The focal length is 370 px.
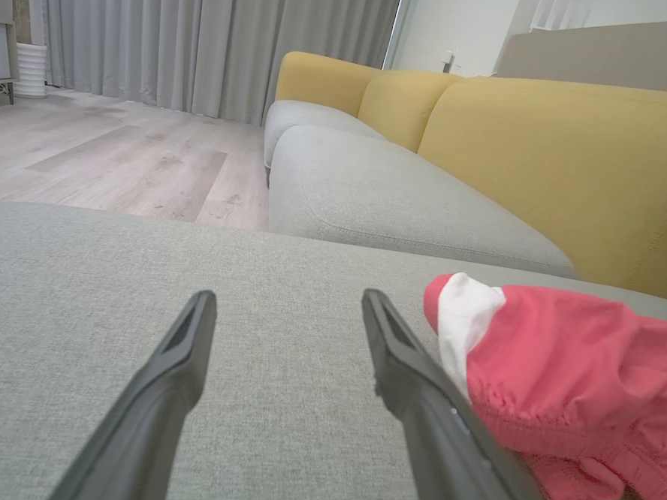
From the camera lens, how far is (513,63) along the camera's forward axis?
5.518 ft

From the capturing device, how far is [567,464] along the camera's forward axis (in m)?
0.197

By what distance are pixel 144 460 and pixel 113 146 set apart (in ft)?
7.154

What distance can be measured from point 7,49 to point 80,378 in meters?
2.945

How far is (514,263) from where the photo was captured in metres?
0.698

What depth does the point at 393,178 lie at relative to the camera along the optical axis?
888 millimetres

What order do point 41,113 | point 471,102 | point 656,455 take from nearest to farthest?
point 656,455
point 471,102
point 41,113

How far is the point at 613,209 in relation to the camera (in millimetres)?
772

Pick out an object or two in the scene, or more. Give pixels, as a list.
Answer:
- white band (467, 323)

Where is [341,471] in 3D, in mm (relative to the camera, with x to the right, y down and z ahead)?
(4, 110, 176)

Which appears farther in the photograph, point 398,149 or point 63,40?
point 63,40

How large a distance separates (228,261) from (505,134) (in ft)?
3.482

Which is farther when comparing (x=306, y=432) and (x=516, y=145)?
(x=516, y=145)

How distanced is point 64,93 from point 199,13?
1.308 meters

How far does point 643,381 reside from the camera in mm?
195

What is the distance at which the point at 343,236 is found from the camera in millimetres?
624

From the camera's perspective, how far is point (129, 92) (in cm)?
317.0

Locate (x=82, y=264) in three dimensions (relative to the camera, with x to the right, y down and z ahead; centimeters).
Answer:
(-20.2, 1.1, 27.0)
